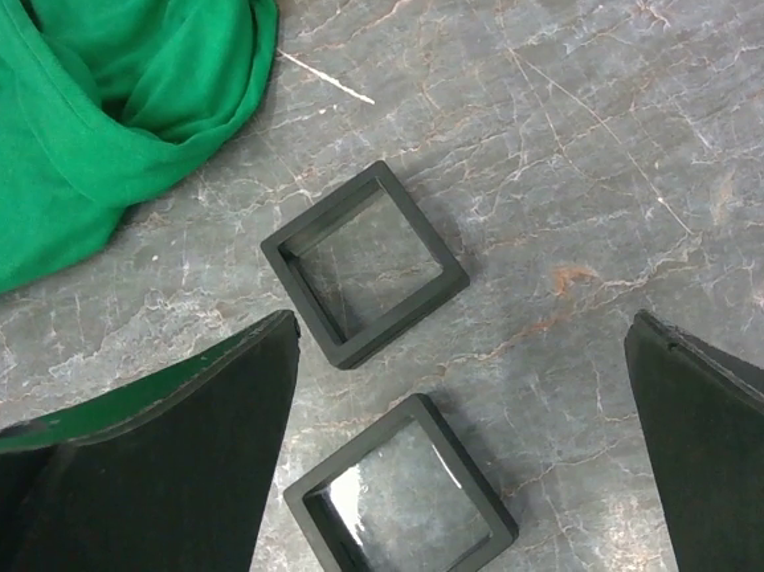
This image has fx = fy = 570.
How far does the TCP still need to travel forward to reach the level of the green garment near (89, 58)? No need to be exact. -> Close to 18 centimetres.
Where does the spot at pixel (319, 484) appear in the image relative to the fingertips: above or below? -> The spot at pixel (319, 484) appears below the fingertips in the image.
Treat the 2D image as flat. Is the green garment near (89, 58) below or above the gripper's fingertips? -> In the 2D image, the green garment near (89, 58) is above the gripper's fingertips.
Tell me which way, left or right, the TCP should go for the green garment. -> Left, as far as I can tell.
